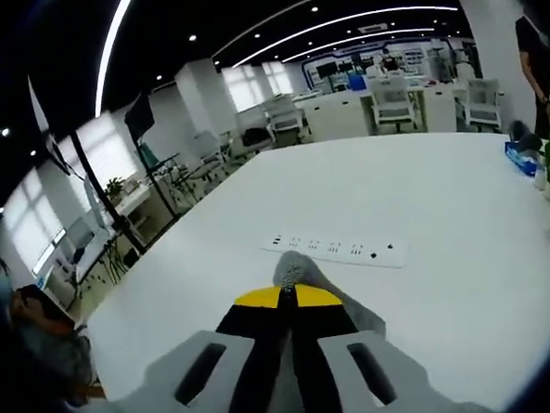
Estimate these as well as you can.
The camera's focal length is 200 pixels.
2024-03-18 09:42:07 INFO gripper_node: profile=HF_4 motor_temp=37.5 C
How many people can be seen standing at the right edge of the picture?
There is one person standing at the right edge.
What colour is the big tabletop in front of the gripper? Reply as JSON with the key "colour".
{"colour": "white"}
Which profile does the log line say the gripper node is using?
The log line gives the profile as HF_4.
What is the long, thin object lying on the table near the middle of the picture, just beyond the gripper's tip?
It is a power strip with several sockets.
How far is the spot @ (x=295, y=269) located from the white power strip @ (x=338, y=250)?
About 9.1 inches.
